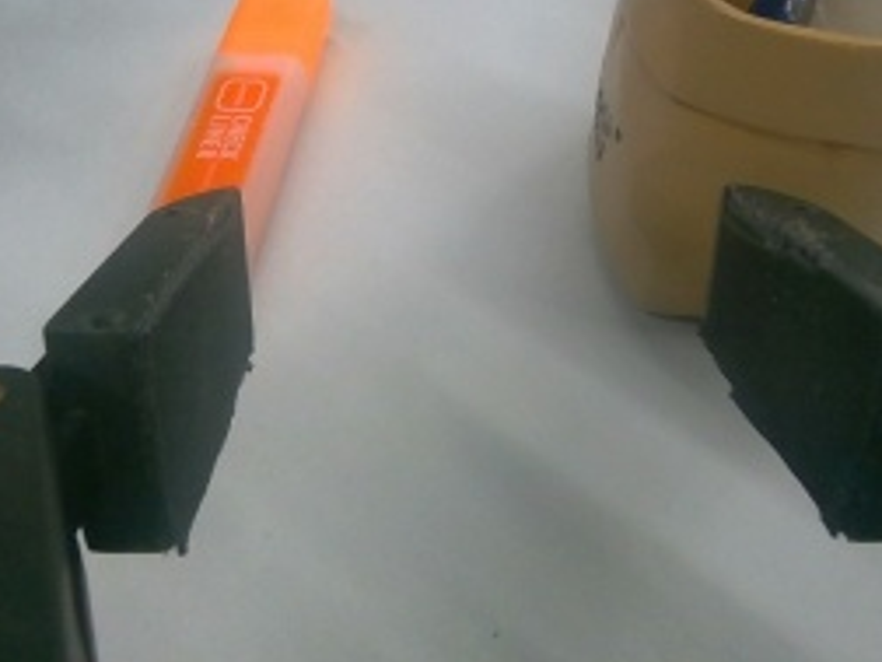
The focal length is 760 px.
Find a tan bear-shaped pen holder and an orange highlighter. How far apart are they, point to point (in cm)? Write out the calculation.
Tan bear-shaped pen holder: at (852, 120), depth ≈ 11.2 cm
Orange highlighter: at (232, 148), depth ≈ 18.2 cm
Offset across the image ≈ 10.9 cm
Depth offset = 18.2 − 11.2 = 7.0 cm
Straight-line distance = √(offset across the image² + depth offset²) = √(10.9² + 7.0²) = 13.0 cm
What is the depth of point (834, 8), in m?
0.11
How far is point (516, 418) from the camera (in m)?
0.15
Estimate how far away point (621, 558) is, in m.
0.13
